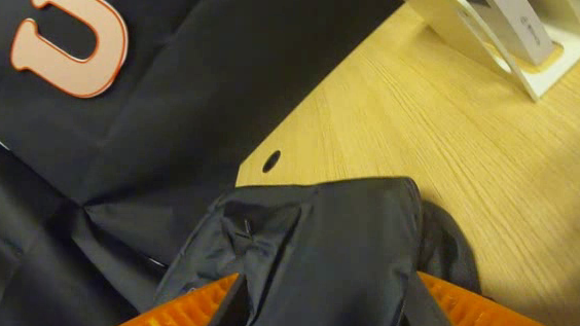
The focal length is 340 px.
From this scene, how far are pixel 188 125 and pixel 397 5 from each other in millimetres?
569

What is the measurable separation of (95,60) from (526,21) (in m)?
0.776

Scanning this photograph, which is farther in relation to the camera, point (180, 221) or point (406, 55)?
point (180, 221)

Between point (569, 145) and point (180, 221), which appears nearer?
point (569, 145)

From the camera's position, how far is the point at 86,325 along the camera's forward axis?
0.638 m

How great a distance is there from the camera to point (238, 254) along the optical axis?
38.7cm

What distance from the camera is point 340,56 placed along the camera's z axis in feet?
2.193

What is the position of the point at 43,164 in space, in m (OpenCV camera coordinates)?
(-0.757, 0.016, 0.802)

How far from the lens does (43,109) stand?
0.688m

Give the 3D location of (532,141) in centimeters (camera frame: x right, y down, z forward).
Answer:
(20.4, -1.8, 22.3)

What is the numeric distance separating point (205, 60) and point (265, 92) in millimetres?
158

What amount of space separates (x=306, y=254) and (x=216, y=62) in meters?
0.511

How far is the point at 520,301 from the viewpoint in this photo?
6.44 inches

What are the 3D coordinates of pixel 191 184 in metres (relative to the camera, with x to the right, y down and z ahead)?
(-0.279, 0.071, 0.903)

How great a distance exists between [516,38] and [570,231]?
19.8 cm

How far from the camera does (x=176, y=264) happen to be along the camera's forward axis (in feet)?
1.512

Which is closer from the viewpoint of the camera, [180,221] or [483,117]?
[483,117]

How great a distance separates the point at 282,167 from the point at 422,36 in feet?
1.183

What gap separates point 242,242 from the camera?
397mm

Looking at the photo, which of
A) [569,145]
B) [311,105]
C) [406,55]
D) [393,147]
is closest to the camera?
[569,145]

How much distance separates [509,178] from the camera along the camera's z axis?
228 millimetres

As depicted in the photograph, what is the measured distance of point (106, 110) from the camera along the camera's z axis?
0.716 meters

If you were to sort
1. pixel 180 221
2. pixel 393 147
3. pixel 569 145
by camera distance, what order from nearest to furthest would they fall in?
pixel 569 145
pixel 393 147
pixel 180 221
